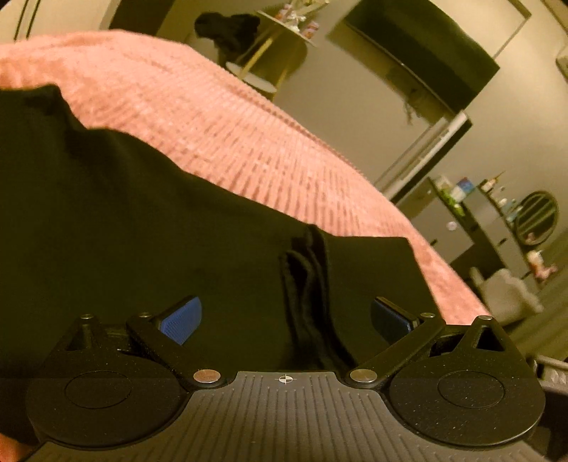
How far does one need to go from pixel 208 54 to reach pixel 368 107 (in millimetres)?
1147

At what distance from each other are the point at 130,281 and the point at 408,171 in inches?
65.46

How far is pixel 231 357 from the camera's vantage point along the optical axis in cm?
15.3

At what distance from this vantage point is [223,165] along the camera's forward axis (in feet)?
0.911

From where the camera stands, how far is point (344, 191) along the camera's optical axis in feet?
1.410

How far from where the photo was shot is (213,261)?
18.8 cm

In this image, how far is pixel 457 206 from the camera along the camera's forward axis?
1.425m

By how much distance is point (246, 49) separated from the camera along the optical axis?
4.817 ft

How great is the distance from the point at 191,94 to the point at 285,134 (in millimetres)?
175

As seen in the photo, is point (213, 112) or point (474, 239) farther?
point (474, 239)

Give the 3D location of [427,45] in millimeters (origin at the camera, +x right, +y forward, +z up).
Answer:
(916, 1200, 1216)

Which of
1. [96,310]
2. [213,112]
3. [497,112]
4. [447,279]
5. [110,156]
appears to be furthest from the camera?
[497,112]

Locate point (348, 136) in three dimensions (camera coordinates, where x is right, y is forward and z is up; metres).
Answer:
(0.451, 1.775, 0.700)

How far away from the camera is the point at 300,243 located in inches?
9.66

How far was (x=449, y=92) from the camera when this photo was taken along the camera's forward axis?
4.256 ft

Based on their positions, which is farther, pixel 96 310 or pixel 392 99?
pixel 392 99

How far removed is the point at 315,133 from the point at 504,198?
1482 mm

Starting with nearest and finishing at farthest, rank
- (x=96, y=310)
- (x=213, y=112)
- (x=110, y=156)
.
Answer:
(x=96, y=310), (x=110, y=156), (x=213, y=112)

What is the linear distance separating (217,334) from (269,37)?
183.7cm

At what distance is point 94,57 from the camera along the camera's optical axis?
25.9 cm

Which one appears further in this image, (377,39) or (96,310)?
(377,39)

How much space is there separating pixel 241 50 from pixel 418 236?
164.8cm

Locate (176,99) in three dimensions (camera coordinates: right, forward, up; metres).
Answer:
(-0.148, 0.311, 0.186)
